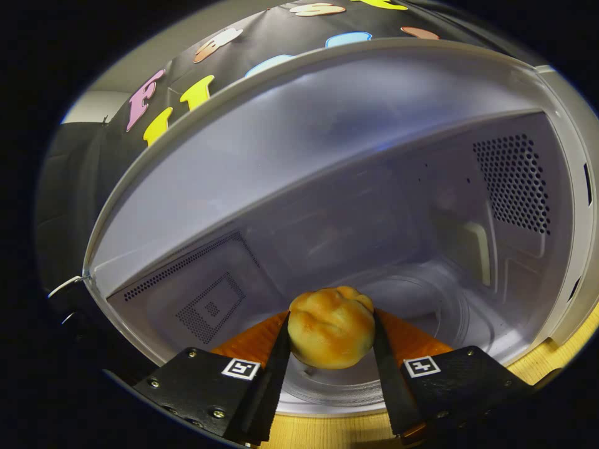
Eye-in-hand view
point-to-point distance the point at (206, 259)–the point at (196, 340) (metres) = 0.112
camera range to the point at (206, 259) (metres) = 0.227
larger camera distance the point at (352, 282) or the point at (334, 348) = point at (352, 282)
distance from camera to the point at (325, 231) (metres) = 0.303
